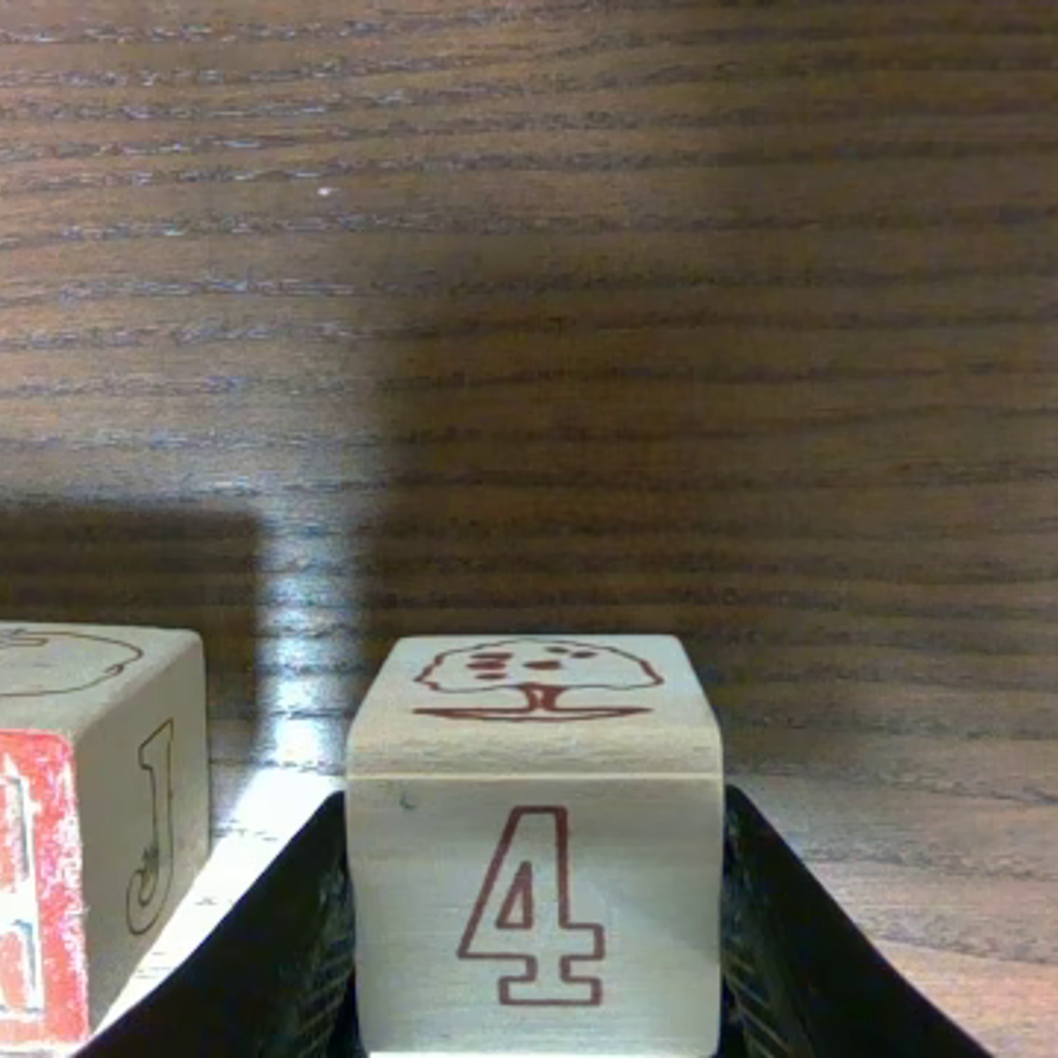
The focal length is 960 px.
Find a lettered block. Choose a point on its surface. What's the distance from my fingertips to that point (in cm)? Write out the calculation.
Where the fingertips would meet: at (518, 875), depth ≈ 9.5 cm
Lettered block: at (533, 747), depth ≈ 7.8 cm
Ahead = object depth − fingertip depth = 7.8 − 9.5 = -1.7 cm
Right of the fingertips ≈ 0.1 cm
Down from the fingertips ≈ -1.7 cm
Distance = √(ahead² + right² + down²) = √((-1.7)² + 0.1² + (-1.7)²) = 2.4 cm
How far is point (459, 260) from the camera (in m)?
0.099
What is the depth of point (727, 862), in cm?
8.5
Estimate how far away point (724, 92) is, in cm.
9.6
